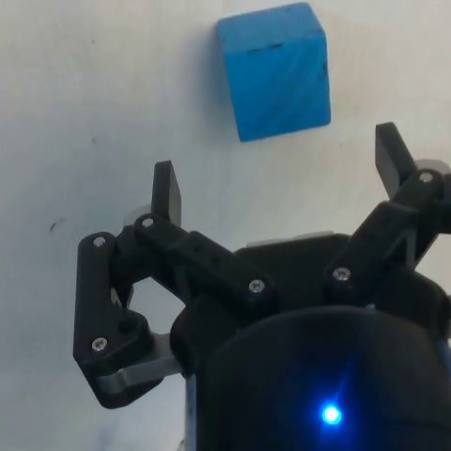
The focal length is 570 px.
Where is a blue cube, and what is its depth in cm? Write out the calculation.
Position in the image: (275, 70)
Opposite edges: (228, 81), (327, 61)
Size in pixels = √((327 − 228)² + (81 − 61)²) = 101 px
True size ≈ 4.9 cm
Depth = focal length × true size ÷ size in pixels = 570 × 4.9 ÷ 101 = 27.7 cm
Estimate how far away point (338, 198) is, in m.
0.387
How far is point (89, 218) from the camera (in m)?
0.391
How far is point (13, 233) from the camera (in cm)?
39.8
